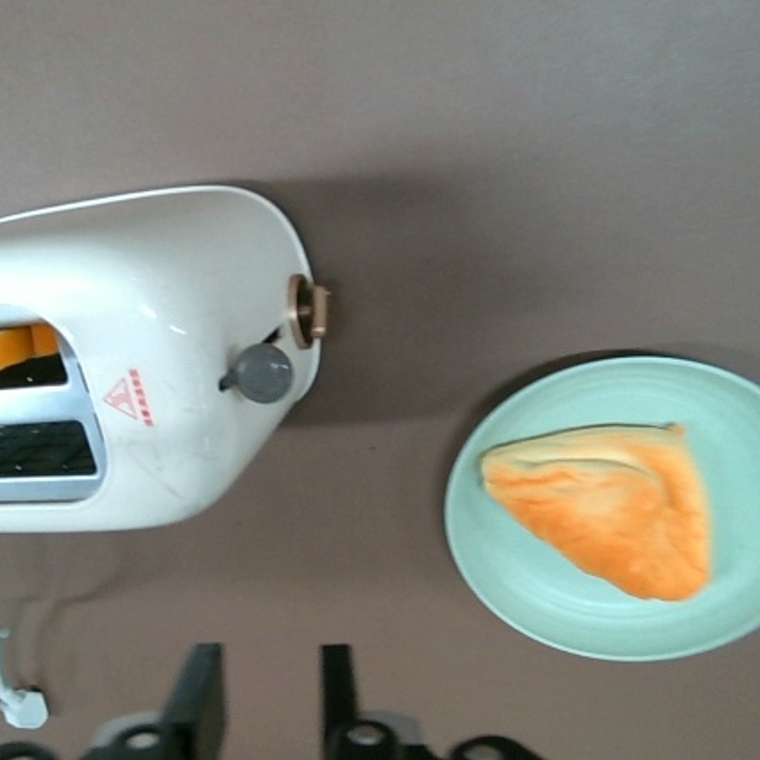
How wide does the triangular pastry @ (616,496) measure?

~106 millimetres

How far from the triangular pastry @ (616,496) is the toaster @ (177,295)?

~248 millimetres

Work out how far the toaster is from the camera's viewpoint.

~258 millimetres

